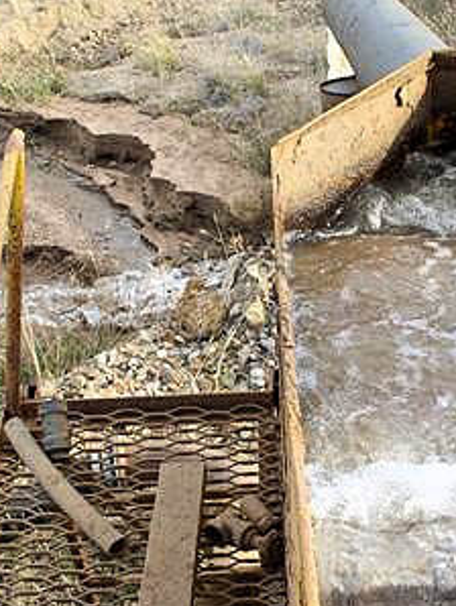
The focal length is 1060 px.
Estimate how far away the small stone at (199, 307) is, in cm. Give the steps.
Edge pixels: (198, 280), (198, 341)
Actual span ≈ 31.5 cm
Span in pixels = 341 − 280 = 61 px
Depth = focal length × actual span ÷ span in pixels = 1060 × 31.5 ÷ 61 = 547.4 cm
